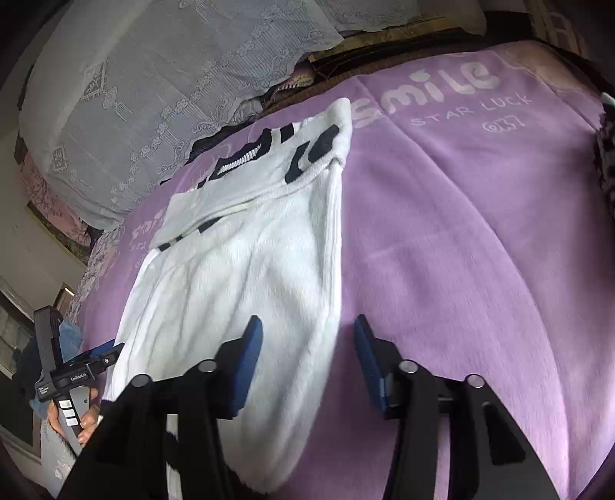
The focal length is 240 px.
Q1. Which sits in front relative to the camera, the black-striped cuff located at (311, 153) or point (118, 312)? Reply in plain English.
A1. I'd say the black-striped cuff located at (311, 153).

Q2. Does the sweater located at (238, 269) or point (245, 223) sit farther from the camera? Reply in plain English.
A2. Probably point (245, 223).

Q3. I'd like the distance from the camera to the purple blanket located at (461, 230). Reply in plain English.
A3. Depth: 12.3 cm.

